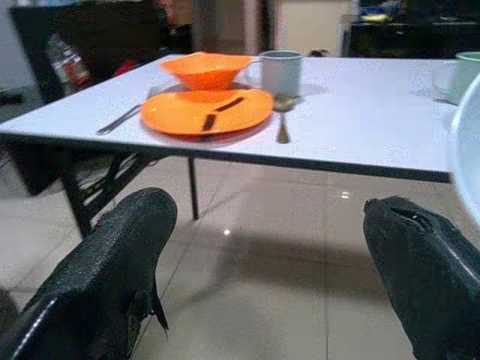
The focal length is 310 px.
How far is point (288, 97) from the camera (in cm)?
60.8
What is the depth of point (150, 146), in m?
0.444
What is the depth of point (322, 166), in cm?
40.4
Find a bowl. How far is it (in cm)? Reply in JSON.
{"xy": [217, 71], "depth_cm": 58.6}
